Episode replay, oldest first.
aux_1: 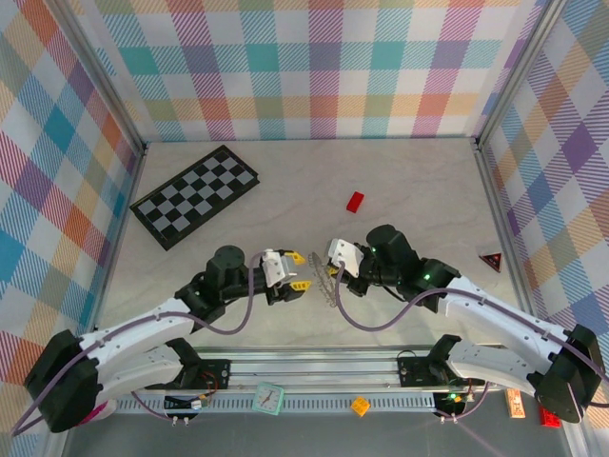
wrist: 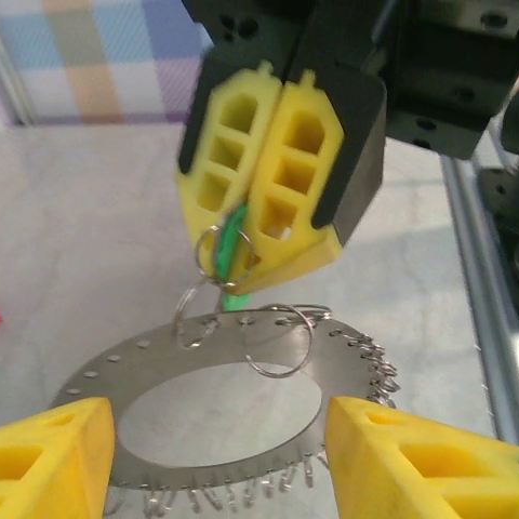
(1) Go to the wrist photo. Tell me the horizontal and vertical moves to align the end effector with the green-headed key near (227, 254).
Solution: 3 mm right and 19 mm up, then it's aligned.
